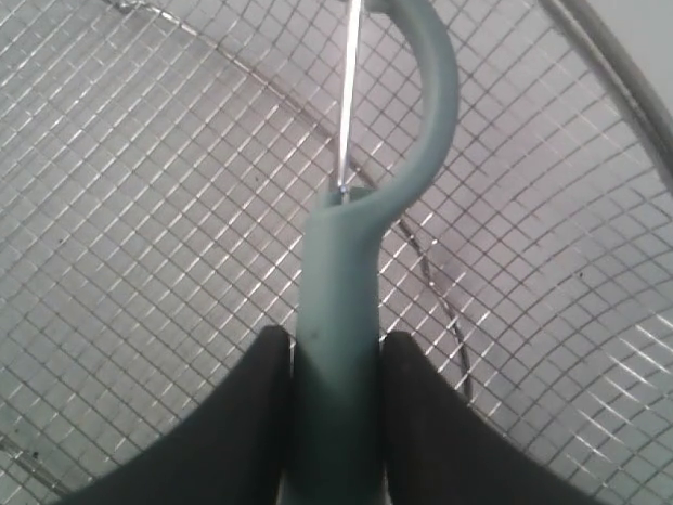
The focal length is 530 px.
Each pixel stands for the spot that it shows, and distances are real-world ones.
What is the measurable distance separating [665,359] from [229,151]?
153 millimetres

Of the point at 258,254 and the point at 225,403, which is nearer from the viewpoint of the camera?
the point at 225,403

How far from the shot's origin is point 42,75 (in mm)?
164

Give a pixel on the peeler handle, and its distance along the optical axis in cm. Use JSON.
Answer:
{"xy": [335, 287], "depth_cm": 10.3}

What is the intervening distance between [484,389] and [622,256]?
63 millimetres

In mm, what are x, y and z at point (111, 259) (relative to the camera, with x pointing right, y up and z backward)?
(-68, -2, -162)

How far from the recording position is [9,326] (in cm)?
15.9

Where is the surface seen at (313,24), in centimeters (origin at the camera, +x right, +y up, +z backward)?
(-0.7, 7.0, -16.2)

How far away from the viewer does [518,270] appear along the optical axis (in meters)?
0.166

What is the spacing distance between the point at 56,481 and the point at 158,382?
3.9 cm

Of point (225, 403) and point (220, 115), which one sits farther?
point (220, 115)

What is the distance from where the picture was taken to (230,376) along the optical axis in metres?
0.098

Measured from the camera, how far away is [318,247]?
0.107 meters

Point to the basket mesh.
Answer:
[154, 210]

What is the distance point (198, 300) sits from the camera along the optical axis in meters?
0.162

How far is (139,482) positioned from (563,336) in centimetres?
13.9

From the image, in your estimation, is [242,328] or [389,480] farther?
[242,328]

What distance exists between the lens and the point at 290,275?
0.540 ft

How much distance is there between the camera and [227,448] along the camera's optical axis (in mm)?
77
